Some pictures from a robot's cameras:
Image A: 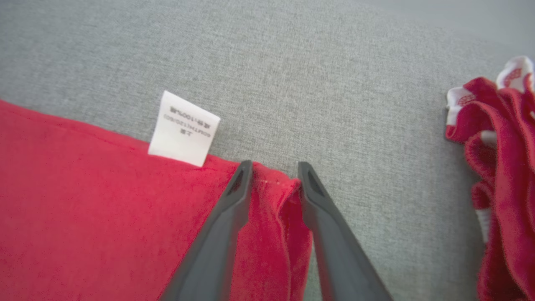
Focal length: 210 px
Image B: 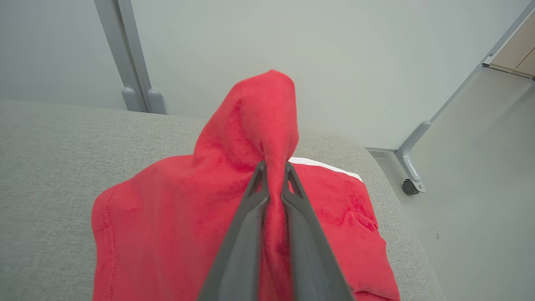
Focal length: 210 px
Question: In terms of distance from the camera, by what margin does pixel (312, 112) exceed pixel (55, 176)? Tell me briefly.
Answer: Close to 0.454 meters.

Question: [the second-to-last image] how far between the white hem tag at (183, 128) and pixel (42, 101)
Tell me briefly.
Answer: The distance is about 0.099 meters.

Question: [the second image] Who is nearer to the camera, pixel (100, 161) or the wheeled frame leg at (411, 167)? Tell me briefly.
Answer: Should be pixel (100, 161).

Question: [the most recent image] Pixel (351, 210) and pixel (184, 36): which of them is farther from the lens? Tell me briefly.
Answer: pixel (184, 36)

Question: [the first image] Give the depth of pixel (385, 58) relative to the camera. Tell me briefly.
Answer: Looks like 0.150 meters.

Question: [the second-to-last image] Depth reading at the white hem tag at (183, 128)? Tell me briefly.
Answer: It's about 0.094 meters away.

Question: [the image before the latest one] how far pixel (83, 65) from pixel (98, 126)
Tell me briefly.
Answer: It comes to 0.047 meters.

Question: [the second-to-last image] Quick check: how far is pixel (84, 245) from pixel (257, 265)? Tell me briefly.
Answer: Somewhere around 0.081 meters.

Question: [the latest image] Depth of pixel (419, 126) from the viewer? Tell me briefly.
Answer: 0.768 meters, roughly.

